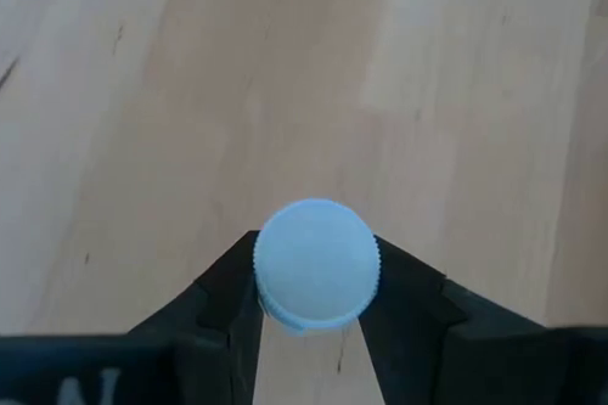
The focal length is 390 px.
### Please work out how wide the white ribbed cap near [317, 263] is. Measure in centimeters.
2.6 cm

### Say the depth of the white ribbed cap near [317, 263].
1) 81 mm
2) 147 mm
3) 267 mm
1)

